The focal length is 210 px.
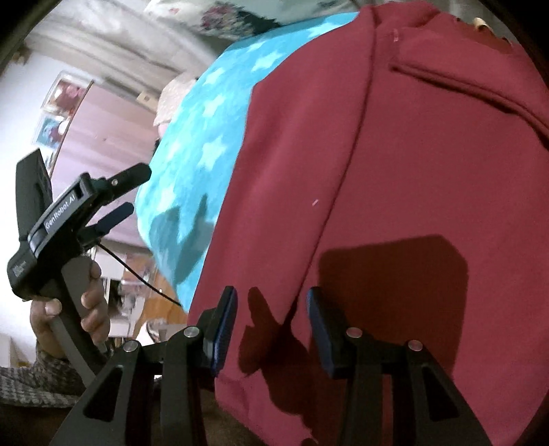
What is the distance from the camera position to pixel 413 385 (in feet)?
0.144

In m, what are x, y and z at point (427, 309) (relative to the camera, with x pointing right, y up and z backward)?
(0.084, -0.039, -0.085)

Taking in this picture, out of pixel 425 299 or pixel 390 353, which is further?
pixel 425 299

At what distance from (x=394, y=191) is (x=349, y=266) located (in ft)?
0.168

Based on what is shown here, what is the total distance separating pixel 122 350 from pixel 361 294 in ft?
0.400

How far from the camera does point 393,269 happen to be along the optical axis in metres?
0.100

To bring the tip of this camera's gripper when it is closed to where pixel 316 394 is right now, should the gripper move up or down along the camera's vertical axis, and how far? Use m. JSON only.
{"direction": "down", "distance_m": 0.064}

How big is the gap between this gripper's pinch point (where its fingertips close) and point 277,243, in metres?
0.034

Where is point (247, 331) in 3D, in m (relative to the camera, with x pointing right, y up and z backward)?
(-0.016, -0.067, -0.138)

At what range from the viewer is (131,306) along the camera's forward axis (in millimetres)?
1596

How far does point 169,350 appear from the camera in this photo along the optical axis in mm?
64

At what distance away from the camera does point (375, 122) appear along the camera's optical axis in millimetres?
118

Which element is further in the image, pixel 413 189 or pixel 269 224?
pixel 269 224

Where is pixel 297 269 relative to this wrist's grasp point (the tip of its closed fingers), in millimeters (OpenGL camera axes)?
(15, 16, 0)

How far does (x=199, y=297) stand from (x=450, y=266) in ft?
0.619

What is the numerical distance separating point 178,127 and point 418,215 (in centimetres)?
41.6

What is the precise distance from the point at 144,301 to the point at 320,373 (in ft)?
6.602

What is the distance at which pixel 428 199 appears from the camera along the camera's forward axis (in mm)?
92

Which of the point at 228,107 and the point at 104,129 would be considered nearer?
the point at 228,107

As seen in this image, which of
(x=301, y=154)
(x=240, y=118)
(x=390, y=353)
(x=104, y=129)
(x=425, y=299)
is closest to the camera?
(x=390, y=353)

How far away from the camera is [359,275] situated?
0.110 metres

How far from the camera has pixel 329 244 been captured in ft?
0.409

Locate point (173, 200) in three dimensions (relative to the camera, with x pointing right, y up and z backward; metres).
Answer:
(-0.141, 0.051, -0.279)

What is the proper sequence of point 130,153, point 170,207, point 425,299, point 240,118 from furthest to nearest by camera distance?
point 130,153 > point 170,207 > point 240,118 > point 425,299

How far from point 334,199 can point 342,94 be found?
0.286ft

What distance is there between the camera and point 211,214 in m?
0.216

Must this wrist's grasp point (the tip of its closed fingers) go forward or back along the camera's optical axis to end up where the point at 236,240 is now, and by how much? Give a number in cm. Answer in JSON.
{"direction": "forward", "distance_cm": 3.8}
